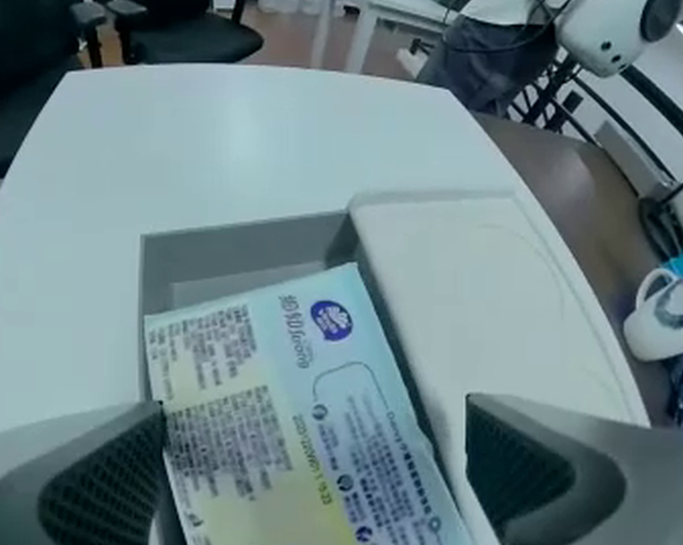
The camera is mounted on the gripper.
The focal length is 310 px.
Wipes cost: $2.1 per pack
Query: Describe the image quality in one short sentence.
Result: The scene is brightly lit but somewhat soft and grainy, with small print hard to read.
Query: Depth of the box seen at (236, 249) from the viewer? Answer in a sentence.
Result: That's 18.7cm.
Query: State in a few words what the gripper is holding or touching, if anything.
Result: Possibly touching the package's left edge; not clearly gripping it
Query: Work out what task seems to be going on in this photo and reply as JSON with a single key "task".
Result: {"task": "picking up a soft printed package from, or placing it into, a grey box on a white table"}
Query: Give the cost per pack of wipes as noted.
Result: $2.1 per pack
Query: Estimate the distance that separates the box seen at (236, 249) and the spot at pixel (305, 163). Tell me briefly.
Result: Just about 14.3cm.
